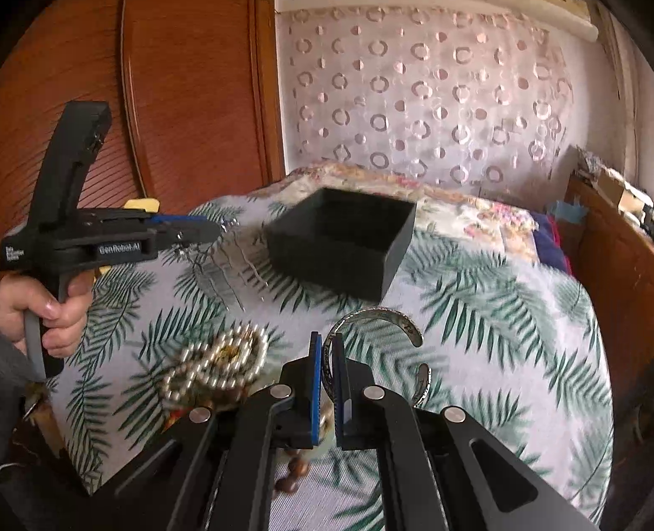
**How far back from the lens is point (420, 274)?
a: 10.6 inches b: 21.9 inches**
a

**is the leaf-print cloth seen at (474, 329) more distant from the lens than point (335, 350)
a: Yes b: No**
a

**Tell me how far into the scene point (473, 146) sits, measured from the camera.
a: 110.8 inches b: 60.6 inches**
b

